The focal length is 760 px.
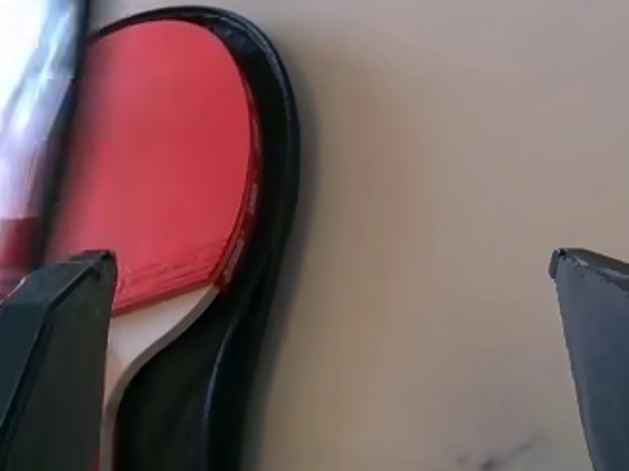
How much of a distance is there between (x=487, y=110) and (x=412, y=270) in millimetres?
66

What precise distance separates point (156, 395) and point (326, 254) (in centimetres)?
7.5

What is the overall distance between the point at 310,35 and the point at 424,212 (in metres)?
0.111

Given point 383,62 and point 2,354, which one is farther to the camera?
point 383,62

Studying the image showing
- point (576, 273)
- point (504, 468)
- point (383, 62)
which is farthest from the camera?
point (383, 62)

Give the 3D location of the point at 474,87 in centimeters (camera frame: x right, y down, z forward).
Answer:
(5.8, -5.4, 28.0)

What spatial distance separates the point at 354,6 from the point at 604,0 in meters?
0.102

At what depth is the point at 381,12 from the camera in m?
0.319

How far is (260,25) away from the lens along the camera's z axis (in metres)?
0.347

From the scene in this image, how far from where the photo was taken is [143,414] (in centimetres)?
24.1

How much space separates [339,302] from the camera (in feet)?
0.843

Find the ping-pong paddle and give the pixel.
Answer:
(174, 156)

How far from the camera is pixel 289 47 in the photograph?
0.331 meters

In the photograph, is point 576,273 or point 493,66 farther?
point 493,66

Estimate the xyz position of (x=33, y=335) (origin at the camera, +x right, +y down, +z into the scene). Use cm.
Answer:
(-3.4, 1.2, 8.9)

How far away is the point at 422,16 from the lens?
0.308 m

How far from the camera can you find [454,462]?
0.710 feet

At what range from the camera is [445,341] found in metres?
0.236
